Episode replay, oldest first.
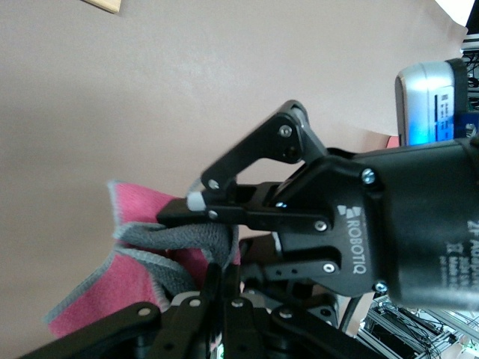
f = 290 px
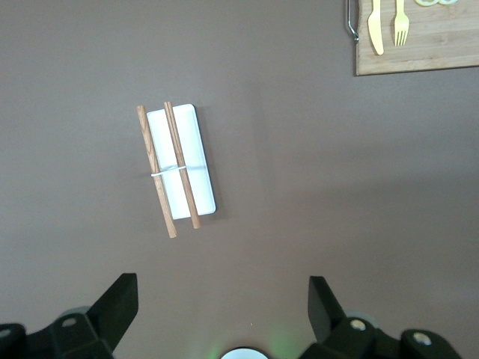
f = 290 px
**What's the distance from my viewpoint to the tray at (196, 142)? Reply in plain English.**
About 0.621 m.

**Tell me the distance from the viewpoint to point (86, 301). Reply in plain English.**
About 0.714 m from the camera.

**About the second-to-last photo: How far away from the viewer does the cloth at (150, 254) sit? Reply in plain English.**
Around 0.140 m.

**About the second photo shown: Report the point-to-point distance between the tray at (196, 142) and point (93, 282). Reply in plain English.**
It comes to 0.430 m.

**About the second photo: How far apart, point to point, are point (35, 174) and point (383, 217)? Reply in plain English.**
Looks like 0.792 m.

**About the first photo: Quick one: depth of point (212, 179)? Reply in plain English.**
0.150 m, roughly.

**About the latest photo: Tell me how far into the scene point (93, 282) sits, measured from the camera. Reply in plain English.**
Looks like 0.703 m.

